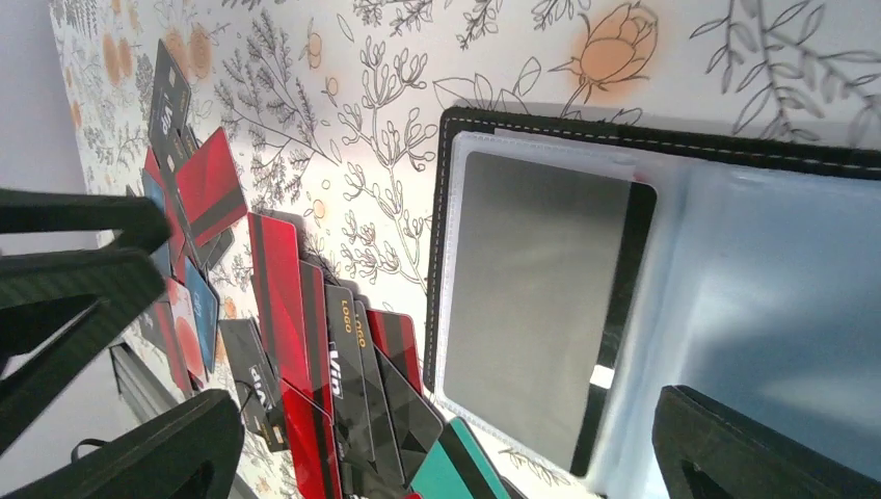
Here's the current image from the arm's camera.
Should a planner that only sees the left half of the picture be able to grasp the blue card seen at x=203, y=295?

Yes.

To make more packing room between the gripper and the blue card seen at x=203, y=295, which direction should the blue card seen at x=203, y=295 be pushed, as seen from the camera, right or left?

Left.

